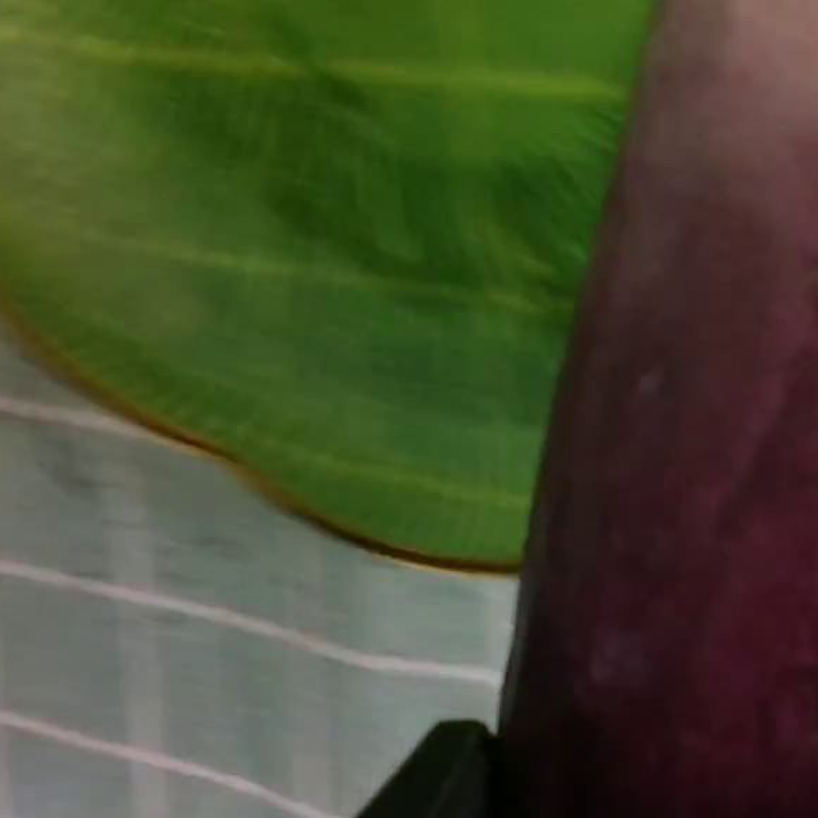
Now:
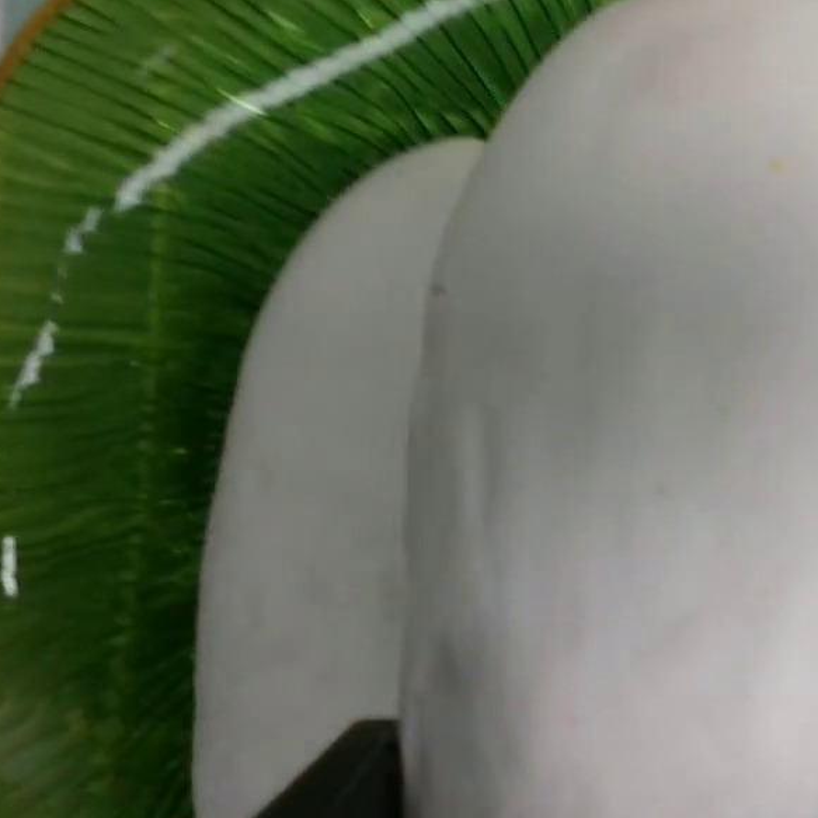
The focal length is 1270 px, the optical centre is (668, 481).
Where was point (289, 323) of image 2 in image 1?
out of view
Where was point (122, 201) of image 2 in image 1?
out of view
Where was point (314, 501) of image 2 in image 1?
out of view
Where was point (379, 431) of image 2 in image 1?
out of view
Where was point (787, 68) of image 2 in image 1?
out of view
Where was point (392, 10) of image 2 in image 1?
out of view
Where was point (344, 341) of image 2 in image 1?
out of view
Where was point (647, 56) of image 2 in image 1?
out of view
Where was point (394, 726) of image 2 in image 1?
on the gripper
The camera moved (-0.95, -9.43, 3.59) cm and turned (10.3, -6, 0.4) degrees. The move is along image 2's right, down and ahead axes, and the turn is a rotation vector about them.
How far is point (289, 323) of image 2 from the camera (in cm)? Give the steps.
In image 1: out of view, so can't triangulate
Depth ≈ 17.2 cm
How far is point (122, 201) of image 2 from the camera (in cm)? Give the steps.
In image 1: out of view, so can't triangulate
Depth ≈ 22.0 cm
